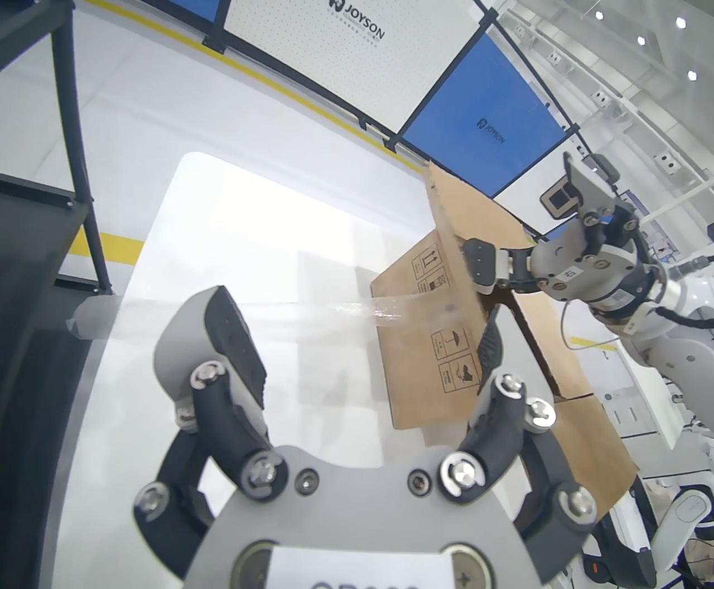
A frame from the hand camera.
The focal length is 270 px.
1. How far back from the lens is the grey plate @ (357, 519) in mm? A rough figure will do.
~52 mm
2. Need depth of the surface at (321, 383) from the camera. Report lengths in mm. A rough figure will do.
~337 mm
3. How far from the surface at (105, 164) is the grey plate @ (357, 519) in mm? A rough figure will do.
~1375 mm
